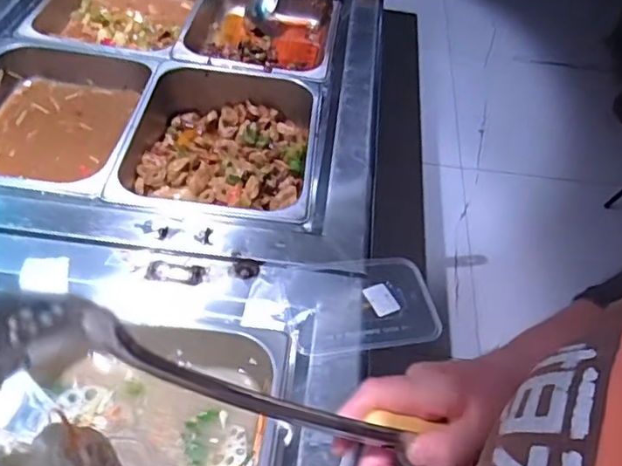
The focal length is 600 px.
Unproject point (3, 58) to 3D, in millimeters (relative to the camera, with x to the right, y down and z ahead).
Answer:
(-470, -271, 948)

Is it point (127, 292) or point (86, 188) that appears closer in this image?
point (127, 292)

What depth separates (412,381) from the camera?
36.8cm

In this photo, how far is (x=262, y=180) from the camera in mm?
837

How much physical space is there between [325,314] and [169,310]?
166 mm

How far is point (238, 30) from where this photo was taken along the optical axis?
46.66 inches

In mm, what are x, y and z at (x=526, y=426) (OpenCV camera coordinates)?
(103, 92, 280)

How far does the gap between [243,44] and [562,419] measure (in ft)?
3.158

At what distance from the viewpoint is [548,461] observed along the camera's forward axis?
0.262 m

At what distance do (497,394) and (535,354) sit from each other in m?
0.057

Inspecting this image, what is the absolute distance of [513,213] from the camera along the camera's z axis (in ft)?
6.473

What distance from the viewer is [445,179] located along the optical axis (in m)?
2.049

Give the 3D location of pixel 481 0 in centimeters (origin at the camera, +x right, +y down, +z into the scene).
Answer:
(75.5, -102.5, 255.7)

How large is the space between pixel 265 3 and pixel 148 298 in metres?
0.730

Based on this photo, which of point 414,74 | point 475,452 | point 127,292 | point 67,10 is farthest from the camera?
point 414,74

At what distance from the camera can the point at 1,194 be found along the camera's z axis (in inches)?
29.30

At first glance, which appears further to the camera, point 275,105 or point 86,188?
point 275,105

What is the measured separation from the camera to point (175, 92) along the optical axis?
98.2 cm

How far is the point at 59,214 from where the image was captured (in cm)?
73.0

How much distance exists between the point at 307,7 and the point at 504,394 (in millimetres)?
993

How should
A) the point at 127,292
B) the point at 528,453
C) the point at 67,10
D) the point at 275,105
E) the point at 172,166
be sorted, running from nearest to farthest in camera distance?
the point at 528,453 < the point at 127,292 < the point at 172,166 < the point at 275,105 < the point at 67,10

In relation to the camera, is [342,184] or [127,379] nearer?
[127,379]

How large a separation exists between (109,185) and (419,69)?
1812 mm
